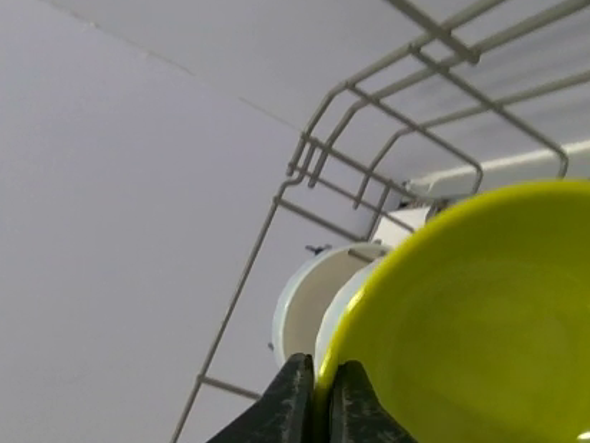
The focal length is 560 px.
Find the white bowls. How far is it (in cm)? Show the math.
Location: (304, 290)
Endpoints: (274, 353), (353, 244)
Apparent size = √((353 - 274)² + (353 - 244)²) = 135 px
Real size ≈ 8.5 cm
Distance = focal length · real size / apparent size = 560 · 8.5 / 135 = 35.3 cm
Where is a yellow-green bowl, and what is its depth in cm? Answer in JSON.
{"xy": [564, 340], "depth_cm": 16.3}
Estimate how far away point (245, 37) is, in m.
0.432
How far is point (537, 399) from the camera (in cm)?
16.6
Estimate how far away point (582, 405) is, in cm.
16.5
